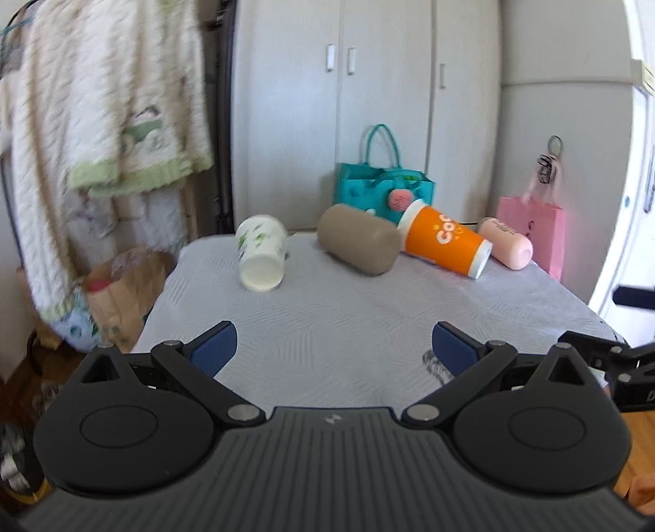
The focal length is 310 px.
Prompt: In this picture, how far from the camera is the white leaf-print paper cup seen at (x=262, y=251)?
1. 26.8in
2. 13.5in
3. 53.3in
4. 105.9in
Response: 2.

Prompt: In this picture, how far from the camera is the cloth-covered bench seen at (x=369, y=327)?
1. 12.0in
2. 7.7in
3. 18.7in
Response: 1.

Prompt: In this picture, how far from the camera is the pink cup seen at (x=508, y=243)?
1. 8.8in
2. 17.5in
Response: 2.

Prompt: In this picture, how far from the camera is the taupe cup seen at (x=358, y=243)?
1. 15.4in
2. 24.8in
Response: 1.

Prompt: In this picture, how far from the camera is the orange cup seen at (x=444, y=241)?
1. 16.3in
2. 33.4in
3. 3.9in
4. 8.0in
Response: 1.

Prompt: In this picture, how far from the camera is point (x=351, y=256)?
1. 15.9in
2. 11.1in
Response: 1.

